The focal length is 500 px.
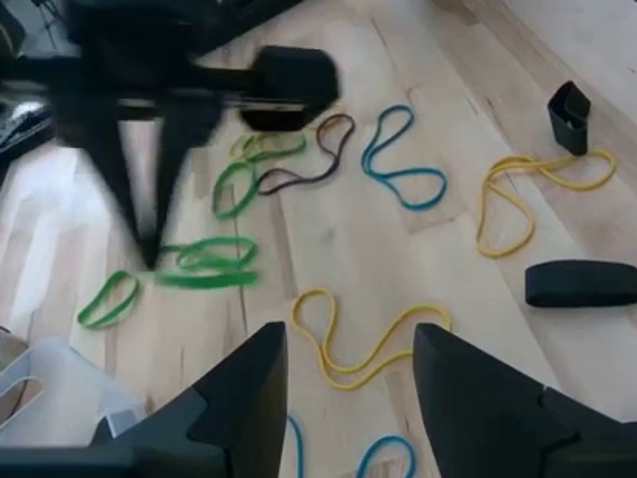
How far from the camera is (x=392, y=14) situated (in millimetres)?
532

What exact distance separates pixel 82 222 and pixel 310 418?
0.37 m

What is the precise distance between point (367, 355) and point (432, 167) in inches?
6.13

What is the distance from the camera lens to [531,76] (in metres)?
0.40

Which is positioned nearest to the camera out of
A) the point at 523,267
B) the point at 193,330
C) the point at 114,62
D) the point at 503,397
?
the point at 503,397

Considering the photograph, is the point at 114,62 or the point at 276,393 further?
the point at 114,62

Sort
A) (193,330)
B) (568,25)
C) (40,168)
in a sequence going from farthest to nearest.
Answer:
(40,168), (568,25), (193,330)

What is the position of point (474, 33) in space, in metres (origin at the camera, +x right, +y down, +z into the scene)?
(0.140, -0.185, 0.458)

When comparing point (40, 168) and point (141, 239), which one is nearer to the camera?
point (141, 239)

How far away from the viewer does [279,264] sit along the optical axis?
0.39 meters

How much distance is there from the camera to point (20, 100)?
21.0 cm

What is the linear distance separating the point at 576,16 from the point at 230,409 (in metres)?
0.46

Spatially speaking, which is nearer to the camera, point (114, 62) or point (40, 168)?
point (114, 62)

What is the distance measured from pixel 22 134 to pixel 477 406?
799 mm

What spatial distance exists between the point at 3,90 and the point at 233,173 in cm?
28.6

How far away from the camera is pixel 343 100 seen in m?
0.48

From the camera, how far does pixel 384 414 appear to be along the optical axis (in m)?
0.28

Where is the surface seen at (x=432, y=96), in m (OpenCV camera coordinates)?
(0.096, -0.121, 0.431)

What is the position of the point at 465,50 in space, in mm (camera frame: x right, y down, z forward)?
(129, -167, 450)

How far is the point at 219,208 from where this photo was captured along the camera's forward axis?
1.502 ft

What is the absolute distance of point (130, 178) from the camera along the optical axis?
0.22 meters

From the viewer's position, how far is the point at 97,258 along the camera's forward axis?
489 mm

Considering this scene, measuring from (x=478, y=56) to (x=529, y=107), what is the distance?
0.277 ft
